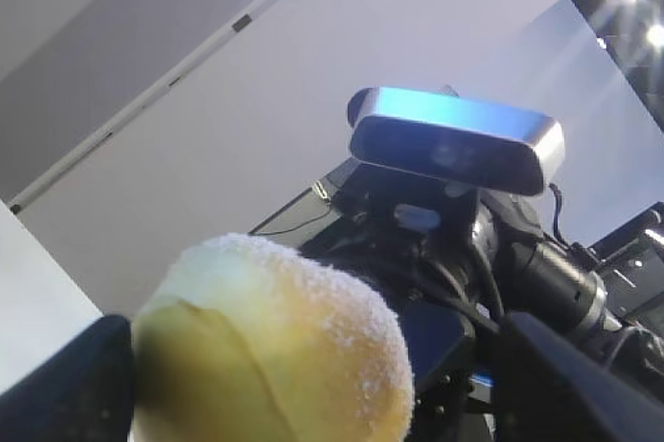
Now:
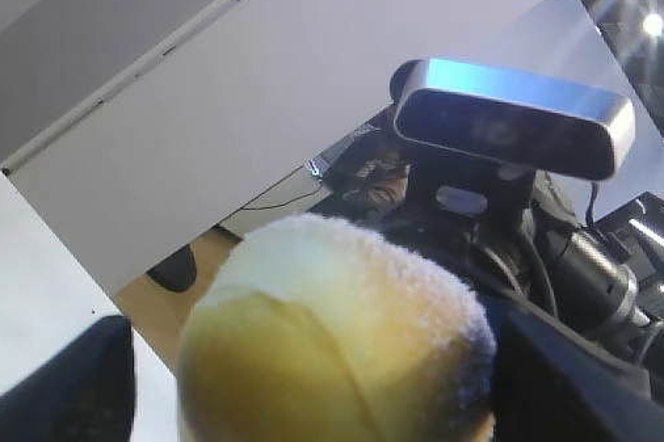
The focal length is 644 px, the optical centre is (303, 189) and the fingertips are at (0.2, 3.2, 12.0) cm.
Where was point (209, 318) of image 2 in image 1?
[145, 323]
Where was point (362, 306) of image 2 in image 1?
[270, 311]
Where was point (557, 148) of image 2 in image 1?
[490, 167]
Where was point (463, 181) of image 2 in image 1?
[417, 199]
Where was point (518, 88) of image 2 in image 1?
[455, 113]
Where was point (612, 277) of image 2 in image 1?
[579, 284]
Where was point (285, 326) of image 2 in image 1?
[202, 329]
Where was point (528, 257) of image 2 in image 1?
[477, 268]
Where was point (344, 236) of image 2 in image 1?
[258, 252]
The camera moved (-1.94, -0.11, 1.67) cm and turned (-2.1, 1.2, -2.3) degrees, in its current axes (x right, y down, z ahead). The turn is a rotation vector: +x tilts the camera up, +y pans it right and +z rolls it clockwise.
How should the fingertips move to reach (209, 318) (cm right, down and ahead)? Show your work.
Same point in image 1: (145, 323)
Lens distortion: small
With the camera's turn undone = (145, 323) rotated by (2.1, -1.2, 2.3) degrees = (127, 293)
Shift in x = 127 - 209 = -82 px
Pixels from centre = 127 - 303 = -176 px
Depth = (focal length * move right - pixels from centre * move ahead) / shift = (644 * (-1.94) - (-176) * 1.67) / (-82) = (-1249.36 - (-293.92)) / (-82) = -955.44 / (-82) = 11.7 cm
Right of the camera = (x - centre x) * depth / focal length = (209 - 303) * 11.7 / 644 = -1.7 cm
Down from the camera = (y - centre y) * depth / focal length = (318 - 189) * 11.7 / 644 = 2.3 cm
From the fingertips = (right, down, depth) - fingertips = (-1.7, 2.3, 11.7) - (0.2, 3.2, 12.0) = (-1.9, -0.9, -0.3) cm
Would closing now pinch that exact spot? yes
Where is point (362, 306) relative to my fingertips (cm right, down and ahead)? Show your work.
Same point in image 1: (270, 311)
Lens distortion: small
With the camera's turn undone = (270, 311) rotated by (2.1, -1.2, 2.3) degrees = (252, 285)
Shift in x = 252 - 362 = -110 px
Pixels from centre = 252 - 303 = -51 px
Depth = (focal length * move right - pixels from centre * move ahead) / shift = (644 * (-1.94) - (-51) * 1.67) / (-110) = (-1249.36 - (-85.17)) / (-110) = -1164.19 / (-110) = 10.6 cm
Right of the camera = (x - centre x) * depth / focal length = (362 - 303) * 10.6 / 644 = 1.0 cm
Down from the camera = (y - centre y) * depth / focal length = (306 - 189) * 10.6 / 644 = 1.9 cm
From the fingertips = (right, down, depth) - fingertips = (1.0, 1.9, 10.6) - (0.2, 3.2, 12.0) = (0.8, -1.3, -1.4) cm
Would closing now pinch that exact spot? maybe
